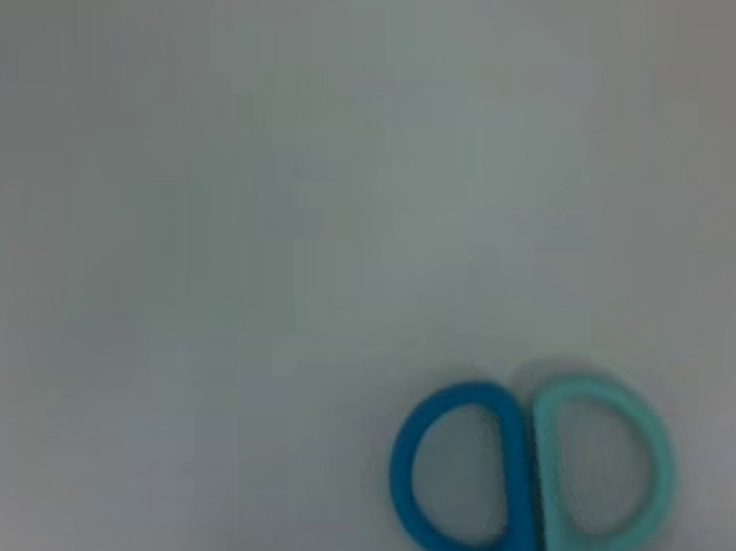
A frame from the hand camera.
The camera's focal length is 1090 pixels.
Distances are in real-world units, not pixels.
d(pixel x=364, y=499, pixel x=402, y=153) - 2.7 in
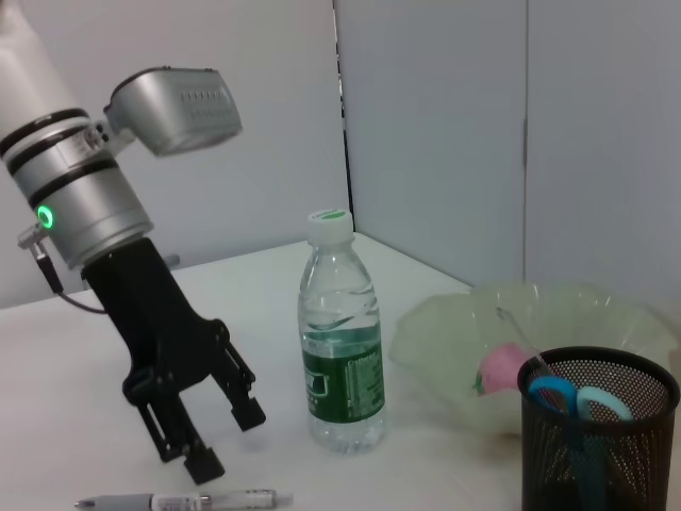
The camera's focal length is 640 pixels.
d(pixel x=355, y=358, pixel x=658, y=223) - 10.3 in
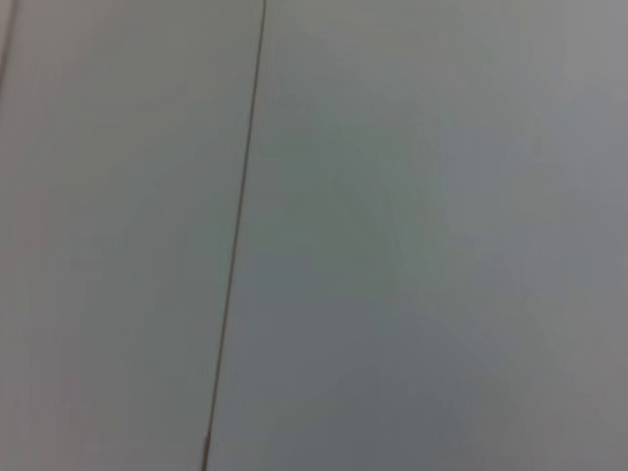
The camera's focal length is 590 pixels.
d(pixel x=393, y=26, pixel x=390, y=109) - 2.4 in
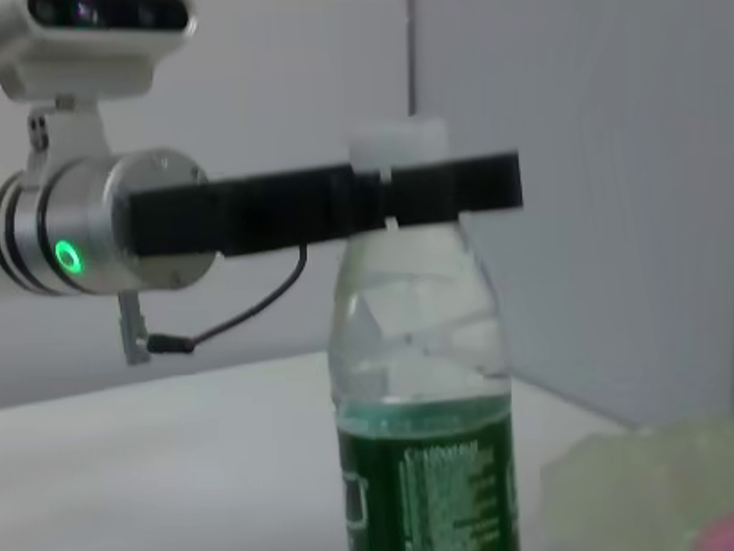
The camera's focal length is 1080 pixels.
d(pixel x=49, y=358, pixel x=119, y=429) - 5.0 in
